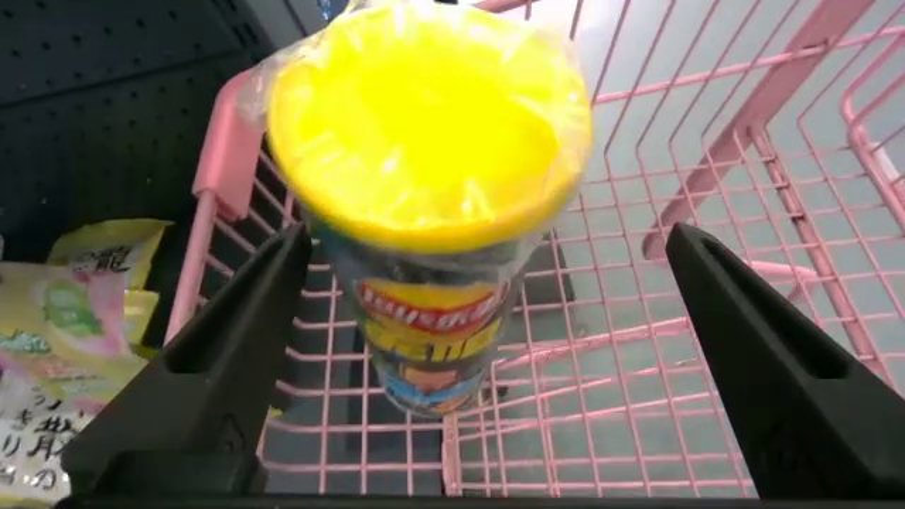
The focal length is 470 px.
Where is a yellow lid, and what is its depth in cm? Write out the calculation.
Position in the image: (429, 118)
Endpoints: (269, 105), (587, 149)
Size in the image = sqrt((587 - 269)^2 + (149 - 105)^2) = 321 px
Actual size ≈ 6.9 cm
Distance from the camera = focal length * actual size / size in the image = 470 * 6.9 / 321 = 10.1 cm
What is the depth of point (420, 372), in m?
0.18
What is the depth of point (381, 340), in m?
0.16
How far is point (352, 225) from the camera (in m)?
0.09
